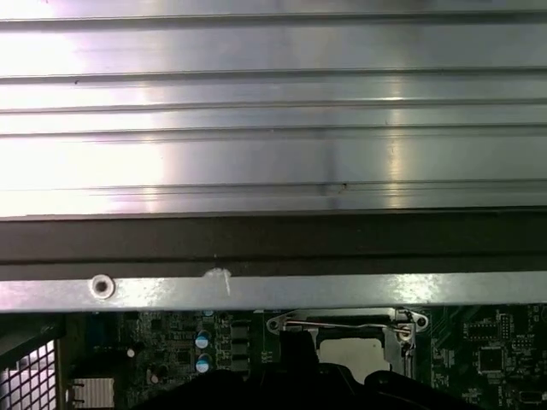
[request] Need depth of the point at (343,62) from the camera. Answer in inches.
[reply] The depth is 9.0 in.
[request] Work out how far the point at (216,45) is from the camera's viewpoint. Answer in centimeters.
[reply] About 22.6 cm.
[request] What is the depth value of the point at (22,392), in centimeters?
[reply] 15.5 cm from the camera.
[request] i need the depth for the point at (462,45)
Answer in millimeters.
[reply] I'd say 226 mm.
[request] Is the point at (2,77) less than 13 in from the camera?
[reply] yep
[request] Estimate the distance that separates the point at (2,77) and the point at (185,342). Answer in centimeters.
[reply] It comes to 21.3 cm.
